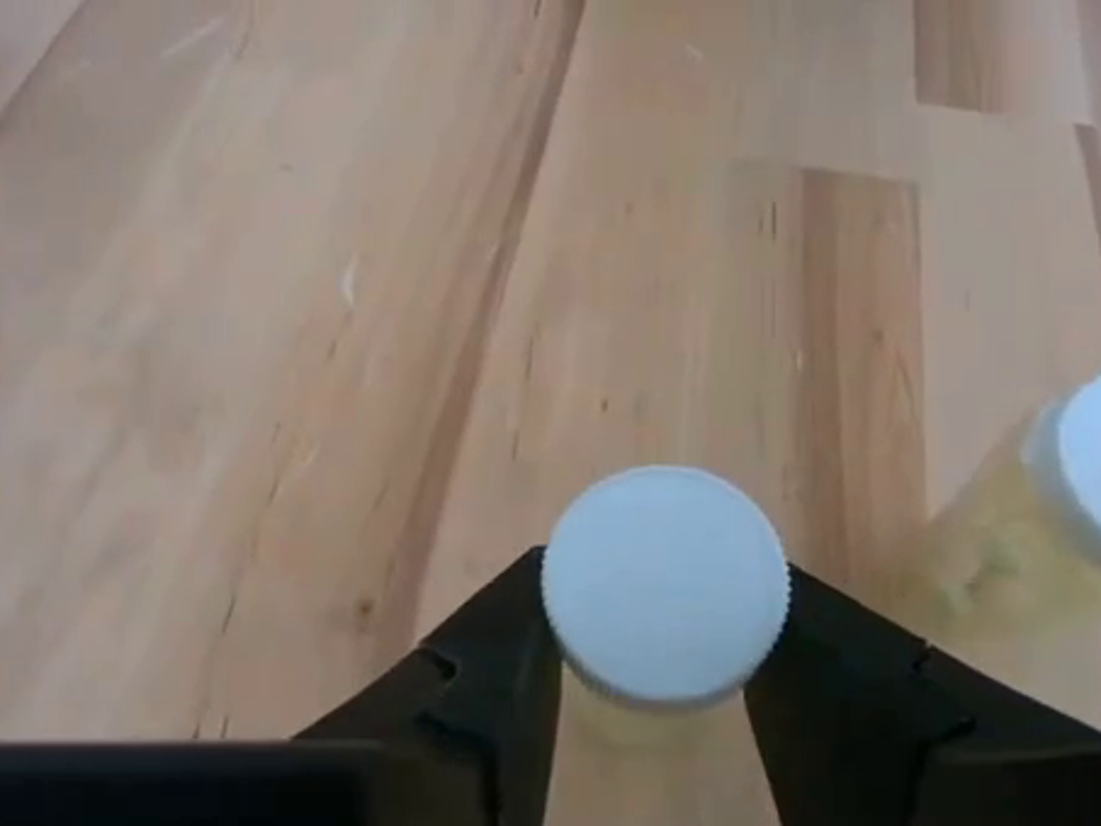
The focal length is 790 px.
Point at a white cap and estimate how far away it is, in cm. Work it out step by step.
Location: (667, 567)
Endpoints: (543, 586), (788, 586)
Size in the image = 788 - 543 = 245 px
Actual size ≈ 2.6 cm
Distance = focal length * actual size / size in the image = 790 * 2.6 / 245 = 8.4 cm
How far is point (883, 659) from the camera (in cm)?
7.2
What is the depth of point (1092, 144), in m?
0.20
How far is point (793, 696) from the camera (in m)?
0.08
